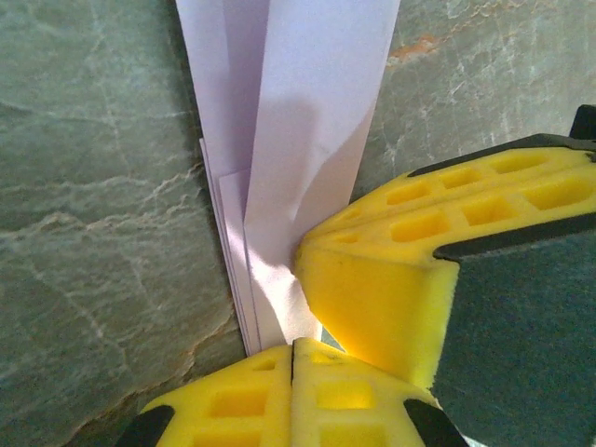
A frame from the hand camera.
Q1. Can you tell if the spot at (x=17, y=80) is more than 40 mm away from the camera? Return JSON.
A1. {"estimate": true}

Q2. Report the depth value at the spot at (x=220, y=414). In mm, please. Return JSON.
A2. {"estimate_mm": 67}

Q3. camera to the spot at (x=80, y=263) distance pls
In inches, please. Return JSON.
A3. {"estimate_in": 2.5}

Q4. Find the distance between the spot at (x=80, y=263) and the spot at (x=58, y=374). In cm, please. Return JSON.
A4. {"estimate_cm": 2.0}

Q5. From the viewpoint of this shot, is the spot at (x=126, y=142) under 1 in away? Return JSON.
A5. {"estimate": false}

